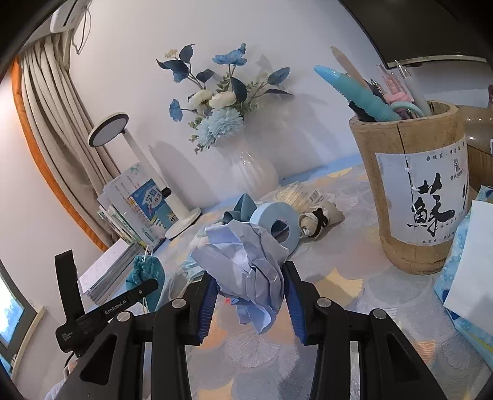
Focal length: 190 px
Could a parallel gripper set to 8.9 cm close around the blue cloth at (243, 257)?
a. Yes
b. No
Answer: a.
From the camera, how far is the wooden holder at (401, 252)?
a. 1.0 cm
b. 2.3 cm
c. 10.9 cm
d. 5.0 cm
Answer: c.
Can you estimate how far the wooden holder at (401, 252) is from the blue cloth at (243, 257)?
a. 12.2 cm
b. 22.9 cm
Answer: a.
